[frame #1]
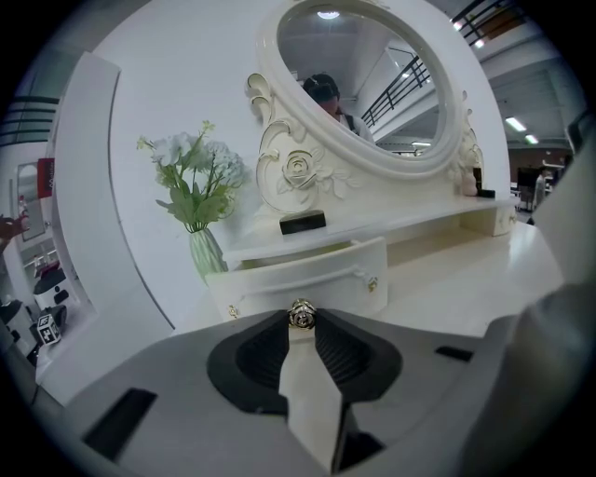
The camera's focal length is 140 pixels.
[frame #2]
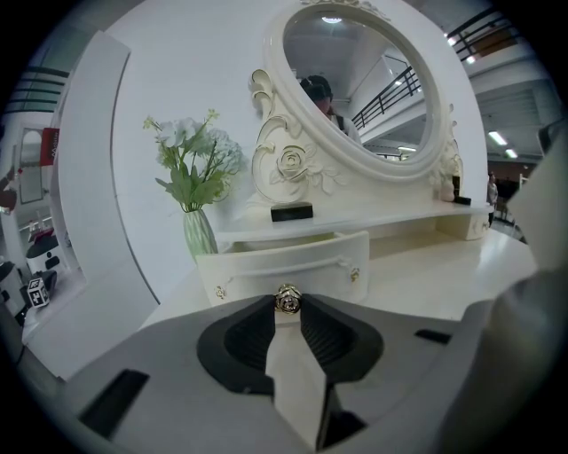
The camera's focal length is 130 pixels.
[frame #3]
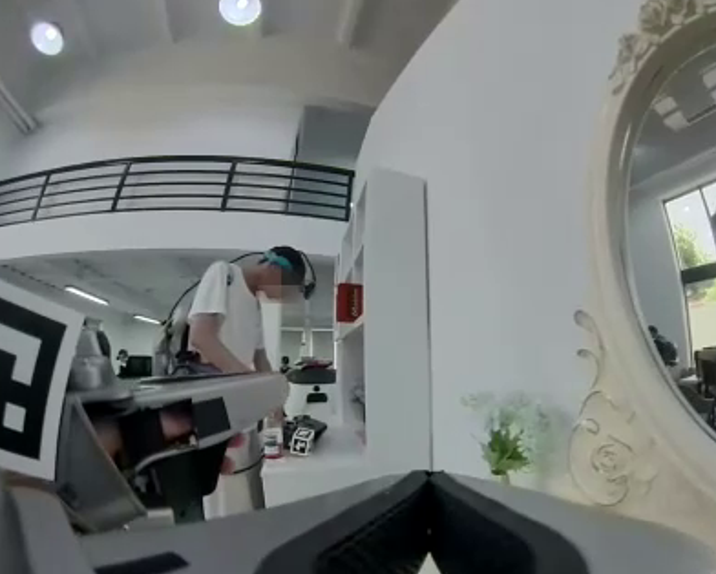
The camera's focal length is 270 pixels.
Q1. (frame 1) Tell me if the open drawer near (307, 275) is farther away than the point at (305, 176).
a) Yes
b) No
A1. b

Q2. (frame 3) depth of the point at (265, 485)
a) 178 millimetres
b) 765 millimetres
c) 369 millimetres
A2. b

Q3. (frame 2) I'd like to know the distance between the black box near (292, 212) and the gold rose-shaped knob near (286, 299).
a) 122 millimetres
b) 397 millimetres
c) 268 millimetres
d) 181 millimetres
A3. a

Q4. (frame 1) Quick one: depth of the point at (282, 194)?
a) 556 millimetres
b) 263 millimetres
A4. b

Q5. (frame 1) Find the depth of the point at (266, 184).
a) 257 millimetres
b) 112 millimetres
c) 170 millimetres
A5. a

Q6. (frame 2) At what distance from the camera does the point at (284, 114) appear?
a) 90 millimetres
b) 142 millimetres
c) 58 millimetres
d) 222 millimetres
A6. d

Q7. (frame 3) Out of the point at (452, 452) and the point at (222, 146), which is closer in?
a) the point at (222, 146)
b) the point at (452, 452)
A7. b

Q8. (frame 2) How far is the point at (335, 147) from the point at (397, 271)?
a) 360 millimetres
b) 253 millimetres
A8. b

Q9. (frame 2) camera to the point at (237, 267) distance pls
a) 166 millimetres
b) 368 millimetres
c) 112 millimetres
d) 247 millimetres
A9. c

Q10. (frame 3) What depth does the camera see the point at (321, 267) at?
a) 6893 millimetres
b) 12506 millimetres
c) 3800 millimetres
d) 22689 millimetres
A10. c

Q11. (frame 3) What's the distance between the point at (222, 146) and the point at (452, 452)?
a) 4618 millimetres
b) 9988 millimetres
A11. a

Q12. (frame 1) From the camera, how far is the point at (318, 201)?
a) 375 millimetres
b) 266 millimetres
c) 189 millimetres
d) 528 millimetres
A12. b

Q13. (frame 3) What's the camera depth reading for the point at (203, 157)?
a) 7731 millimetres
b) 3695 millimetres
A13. b

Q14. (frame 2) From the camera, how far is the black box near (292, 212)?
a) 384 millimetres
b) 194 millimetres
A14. b

